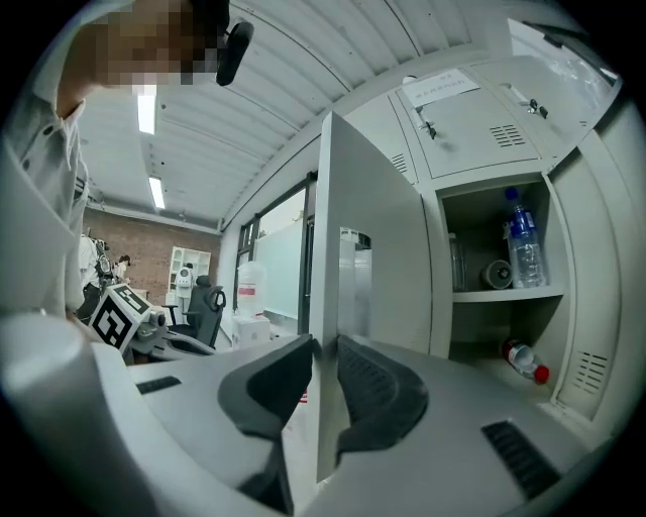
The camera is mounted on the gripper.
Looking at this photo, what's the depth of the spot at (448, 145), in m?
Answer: 0.240 metres
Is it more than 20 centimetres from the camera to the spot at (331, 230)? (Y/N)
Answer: N
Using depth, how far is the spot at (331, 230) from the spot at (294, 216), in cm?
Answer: 210.9 centimetres
